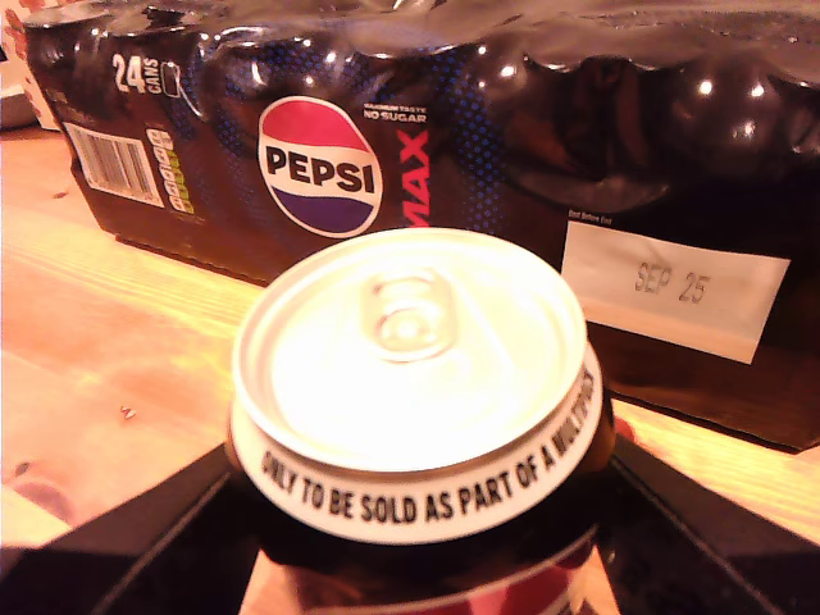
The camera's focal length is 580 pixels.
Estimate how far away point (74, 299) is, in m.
0.301
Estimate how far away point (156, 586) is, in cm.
8.0
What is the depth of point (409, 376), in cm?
7.7
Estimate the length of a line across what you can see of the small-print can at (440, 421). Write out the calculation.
True size ≈ 5.6 cm
Opposite edges: (231, 421), (611, 421)
Apparent size = 611 - 231 = 380 px
